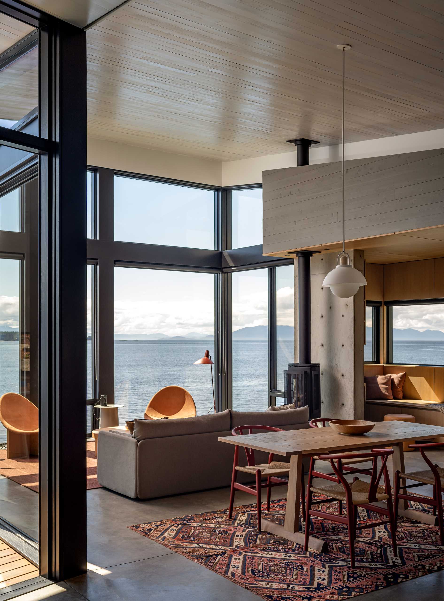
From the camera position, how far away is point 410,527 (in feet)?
15.3

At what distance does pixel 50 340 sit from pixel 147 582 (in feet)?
5.31

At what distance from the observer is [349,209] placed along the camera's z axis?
284 inches

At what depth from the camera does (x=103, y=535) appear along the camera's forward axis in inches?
175

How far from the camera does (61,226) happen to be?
3.72 m

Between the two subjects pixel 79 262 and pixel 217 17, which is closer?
pixel 79 262

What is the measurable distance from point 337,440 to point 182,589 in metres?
1.59

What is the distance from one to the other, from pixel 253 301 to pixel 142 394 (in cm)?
2346

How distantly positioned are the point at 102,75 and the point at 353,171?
10.3 feet

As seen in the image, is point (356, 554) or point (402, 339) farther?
point (402, 339)

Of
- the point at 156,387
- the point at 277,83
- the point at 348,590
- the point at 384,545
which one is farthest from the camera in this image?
the point at 156,387

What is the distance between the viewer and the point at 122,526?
4.66 metres

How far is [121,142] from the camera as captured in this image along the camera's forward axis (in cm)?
914

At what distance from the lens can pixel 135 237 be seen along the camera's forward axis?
9.74 m

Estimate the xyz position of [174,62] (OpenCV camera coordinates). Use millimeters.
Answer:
(-469, -2338, 5750)

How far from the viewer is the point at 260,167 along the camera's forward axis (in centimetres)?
970

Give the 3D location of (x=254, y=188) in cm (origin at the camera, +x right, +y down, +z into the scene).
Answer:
(57, -194, 1014)

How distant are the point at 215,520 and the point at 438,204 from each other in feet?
12.7

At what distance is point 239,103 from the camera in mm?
6824

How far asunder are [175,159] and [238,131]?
7.14 feet

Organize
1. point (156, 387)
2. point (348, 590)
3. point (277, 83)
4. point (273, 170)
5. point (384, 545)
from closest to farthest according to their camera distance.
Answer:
point (348, 590) < point (384, 545) < point (277, 83) < point (273, 170) < point (156, 387)

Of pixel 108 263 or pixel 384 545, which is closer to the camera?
pixel 384 545

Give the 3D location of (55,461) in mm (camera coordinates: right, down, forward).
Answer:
(-1040, 1010, 3662)
